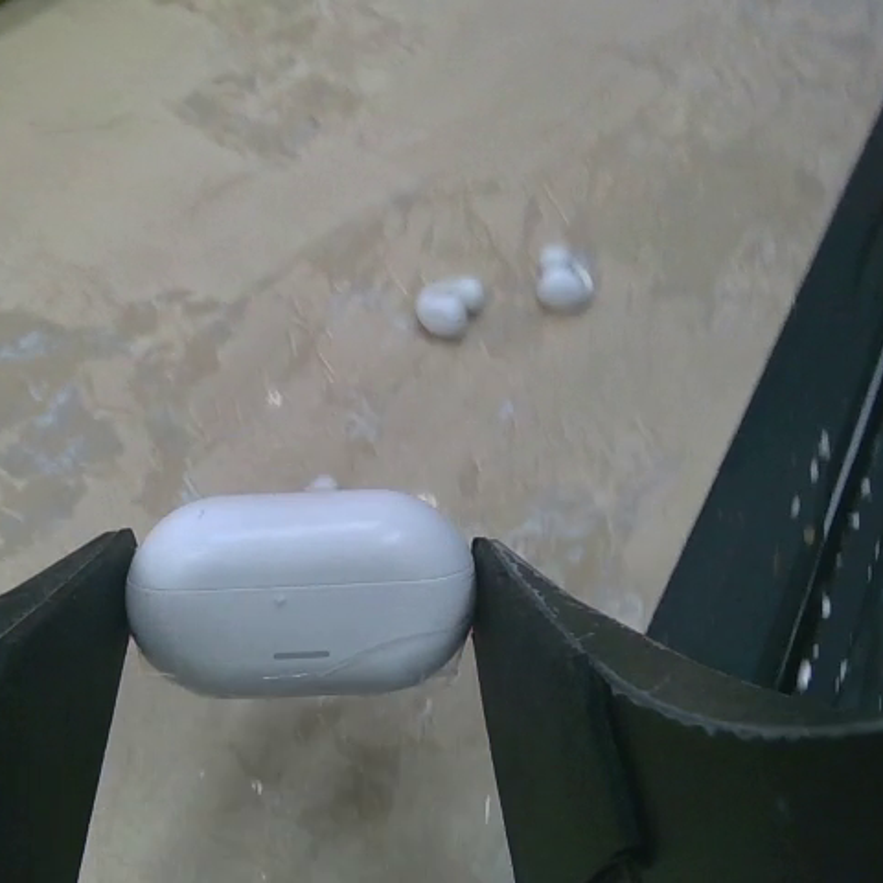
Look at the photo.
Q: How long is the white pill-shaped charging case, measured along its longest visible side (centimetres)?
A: 6.3
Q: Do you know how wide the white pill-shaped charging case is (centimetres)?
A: 3.7
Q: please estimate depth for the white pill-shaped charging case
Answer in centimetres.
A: 12.7
